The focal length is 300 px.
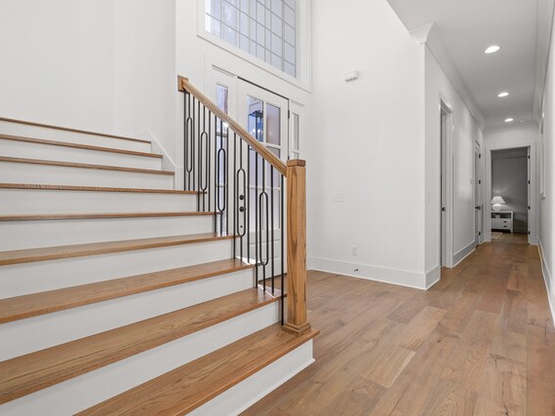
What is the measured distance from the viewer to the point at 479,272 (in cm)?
383

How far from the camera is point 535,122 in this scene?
6.27 m

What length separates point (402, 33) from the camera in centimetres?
328

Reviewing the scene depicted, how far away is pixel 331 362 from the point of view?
5.73ft

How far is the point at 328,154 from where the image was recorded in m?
3.95

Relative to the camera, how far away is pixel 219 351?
1.53m

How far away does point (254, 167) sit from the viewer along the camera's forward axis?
3.39m

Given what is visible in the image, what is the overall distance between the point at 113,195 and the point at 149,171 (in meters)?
0.48

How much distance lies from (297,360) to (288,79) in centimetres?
322

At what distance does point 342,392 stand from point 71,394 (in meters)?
1.15

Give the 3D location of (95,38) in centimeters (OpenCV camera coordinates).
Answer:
(-206, -192, 351)

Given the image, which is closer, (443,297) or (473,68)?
(443,297)

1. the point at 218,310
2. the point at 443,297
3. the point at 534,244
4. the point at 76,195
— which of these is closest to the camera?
the point at 218,310

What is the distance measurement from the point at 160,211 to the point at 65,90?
7.15 feet

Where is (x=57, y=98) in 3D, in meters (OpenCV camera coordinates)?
(-2.30, -1.14, 3.26)

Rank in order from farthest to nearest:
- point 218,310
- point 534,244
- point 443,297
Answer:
point 534,244, point 443,297, point 218,310

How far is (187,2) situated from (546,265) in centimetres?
470

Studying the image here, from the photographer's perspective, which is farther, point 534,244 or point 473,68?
point 534,244

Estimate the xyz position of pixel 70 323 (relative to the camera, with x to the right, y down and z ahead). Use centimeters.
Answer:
(-84, 47, 127)

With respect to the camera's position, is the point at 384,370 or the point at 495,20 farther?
the point at 495,20

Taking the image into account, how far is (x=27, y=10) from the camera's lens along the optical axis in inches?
122

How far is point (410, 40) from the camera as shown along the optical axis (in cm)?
322

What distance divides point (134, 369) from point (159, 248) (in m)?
0.70
